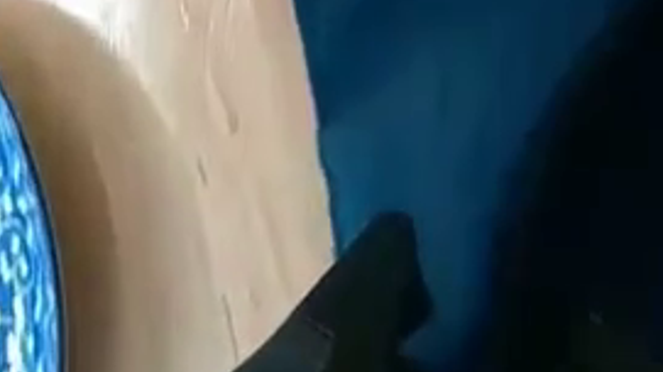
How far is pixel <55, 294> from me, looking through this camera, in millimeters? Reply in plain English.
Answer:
In camera coordinates, pixel <55, 294> has a depth of 226 millimeters.
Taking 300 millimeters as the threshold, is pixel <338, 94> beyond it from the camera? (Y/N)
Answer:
N.
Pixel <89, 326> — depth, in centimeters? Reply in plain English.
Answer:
Relative to the camera, pixel <89, 326> sits at a depth of 25.4 centimeters.
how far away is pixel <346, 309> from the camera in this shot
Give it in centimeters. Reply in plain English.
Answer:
Pixel <346, 309> is at a depth of 7.5 centimeters.
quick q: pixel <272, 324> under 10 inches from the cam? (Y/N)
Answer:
Y.
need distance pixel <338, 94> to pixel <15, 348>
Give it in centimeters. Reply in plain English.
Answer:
The distance separating pixel <338, 94> and pixel <15, 348> is roughly 14.7 centimeters.
